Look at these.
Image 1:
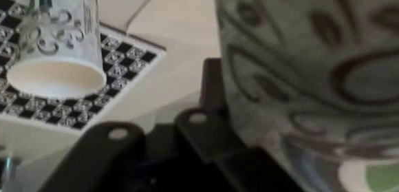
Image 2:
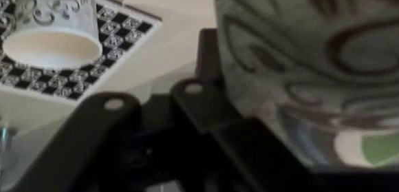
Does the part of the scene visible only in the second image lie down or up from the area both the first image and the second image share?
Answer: down
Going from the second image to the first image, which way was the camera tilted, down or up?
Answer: up
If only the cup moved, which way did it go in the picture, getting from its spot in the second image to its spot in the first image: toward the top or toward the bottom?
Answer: toward the bottom
